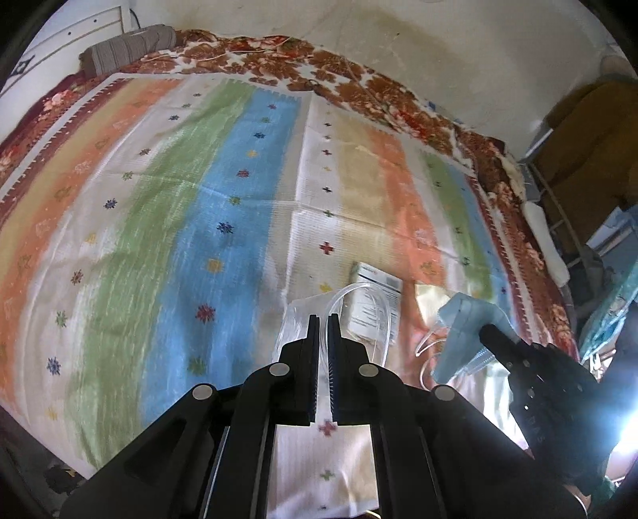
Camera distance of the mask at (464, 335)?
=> About 6.7 inches.
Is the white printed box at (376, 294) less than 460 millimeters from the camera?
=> Yes.
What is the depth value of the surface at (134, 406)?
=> About 6.4 inches.
